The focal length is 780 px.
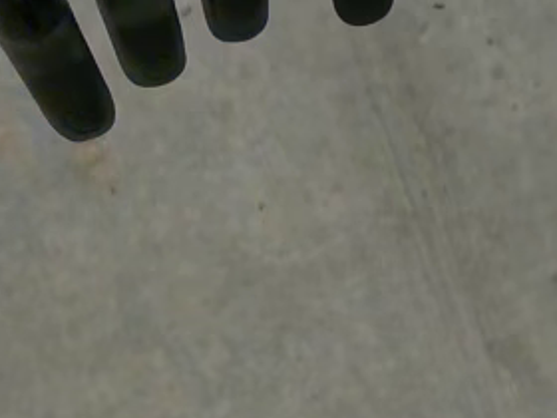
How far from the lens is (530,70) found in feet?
2.35

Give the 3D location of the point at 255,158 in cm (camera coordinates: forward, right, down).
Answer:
(68.8, -1.8, -4.2)

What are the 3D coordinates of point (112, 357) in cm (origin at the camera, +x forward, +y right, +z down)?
(67.3, -13.9, 12.6)

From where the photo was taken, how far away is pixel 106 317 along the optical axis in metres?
0.67

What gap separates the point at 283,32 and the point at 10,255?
0.955 feet

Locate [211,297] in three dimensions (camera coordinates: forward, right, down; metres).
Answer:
(0.682, -0.056, 0.077)

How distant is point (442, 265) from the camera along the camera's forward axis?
2.314ft

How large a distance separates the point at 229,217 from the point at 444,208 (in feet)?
0.63

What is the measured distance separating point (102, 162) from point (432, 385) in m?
0.35

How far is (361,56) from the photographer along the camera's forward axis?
0.70m

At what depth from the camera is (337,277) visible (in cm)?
69.4

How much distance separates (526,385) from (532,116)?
254mm

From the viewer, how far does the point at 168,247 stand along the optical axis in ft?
2.23

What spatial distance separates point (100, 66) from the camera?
0.67 m

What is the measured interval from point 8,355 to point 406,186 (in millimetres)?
366

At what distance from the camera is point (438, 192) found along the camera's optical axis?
70.5 centimetres

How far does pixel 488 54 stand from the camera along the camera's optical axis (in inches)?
27.98

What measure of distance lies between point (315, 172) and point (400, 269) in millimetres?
116
